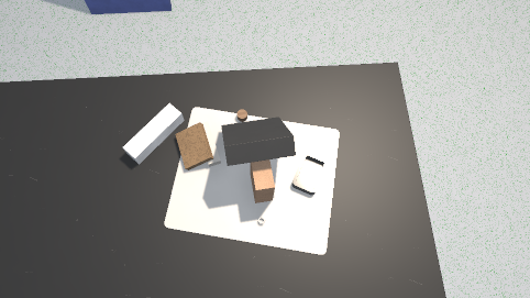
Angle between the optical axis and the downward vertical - 20 deg
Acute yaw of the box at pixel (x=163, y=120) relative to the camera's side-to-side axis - 49 deg
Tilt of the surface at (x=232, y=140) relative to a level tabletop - 52 deg
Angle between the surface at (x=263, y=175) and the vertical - 90 deg
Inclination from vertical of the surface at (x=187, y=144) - 68 deg
